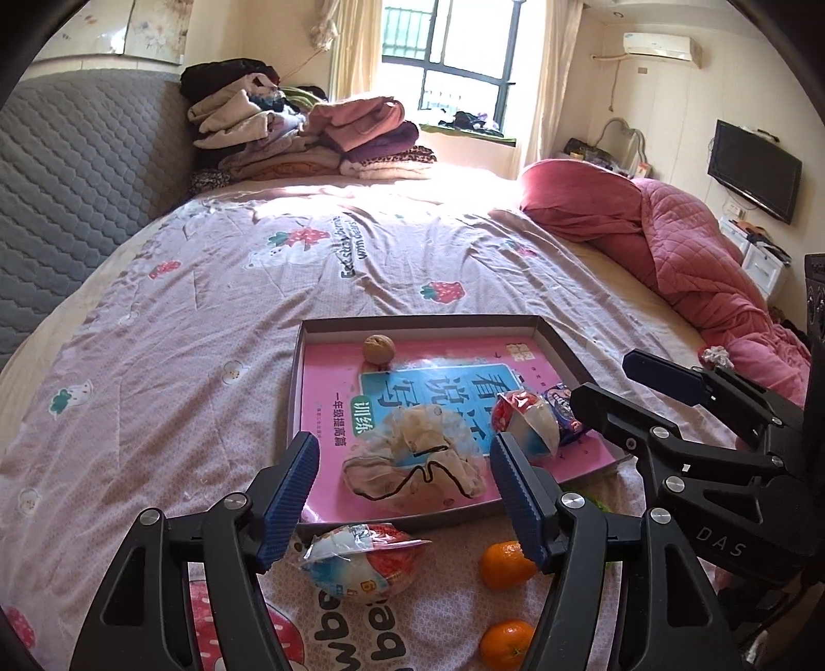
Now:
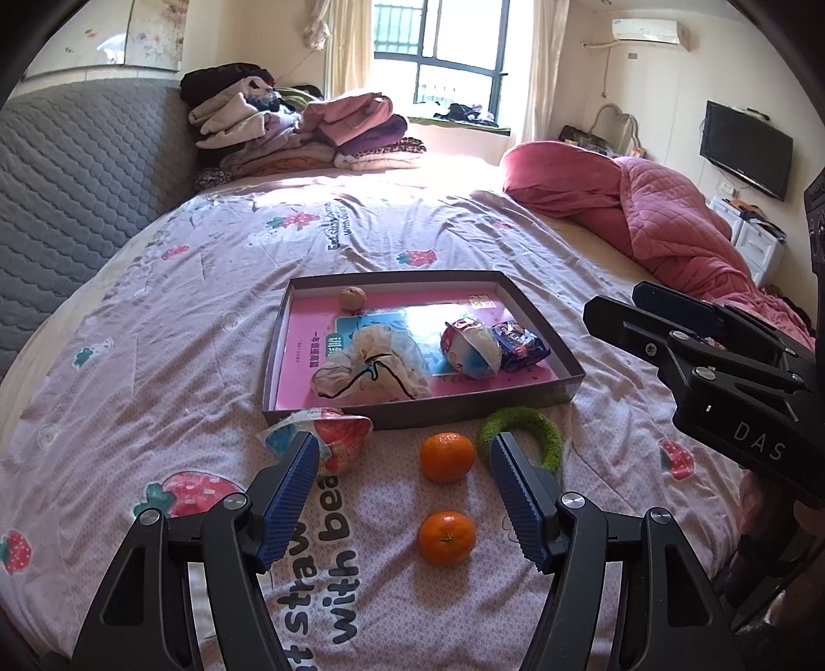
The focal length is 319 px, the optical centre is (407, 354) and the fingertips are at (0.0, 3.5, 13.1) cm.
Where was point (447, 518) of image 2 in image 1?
[511, 631]
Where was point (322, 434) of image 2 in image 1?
[376, 566]
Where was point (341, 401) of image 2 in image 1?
[387, 506]
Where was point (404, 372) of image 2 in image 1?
[460, 469]
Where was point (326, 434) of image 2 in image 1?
[382, 566]
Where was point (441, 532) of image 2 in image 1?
[508, 648]
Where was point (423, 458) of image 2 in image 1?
[483, 568]
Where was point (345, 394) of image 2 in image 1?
[392, 498]
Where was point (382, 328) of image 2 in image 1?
[430, 408]
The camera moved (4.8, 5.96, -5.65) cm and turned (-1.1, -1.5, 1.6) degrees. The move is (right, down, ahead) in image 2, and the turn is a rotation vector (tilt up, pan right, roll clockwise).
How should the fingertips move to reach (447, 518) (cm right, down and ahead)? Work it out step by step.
Same point in image 1: (511, 631)
Lens distortion: too large to triangulate
Depth: about 19.0 cm
Right of the camera: about 2.6 cm
Down from the camera: about 10.9 cm
From the fingertips = (right, down, depth) - fingertips = (2.6, 10.9, 19.0) - (0.0, 3.5, 13.1) = (2.6, 7.4, 5.9) cm
Between the fingers? no
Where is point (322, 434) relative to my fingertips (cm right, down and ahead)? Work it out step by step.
Same point in image 1: (376, 566)
Lens distortion: too large to triangulate
Depth: about 20.4 cm
Right of the camera: about -5.8 cm
Down from the camera: about 5.4 cm
From the fingertips = (right, down, depth) - fingertips = (-5.8, 5.4, 20.4) - (0.0, 3.5, 13.1) = (-5.8, 1.9, 7.3) cm
Between the fingers? no
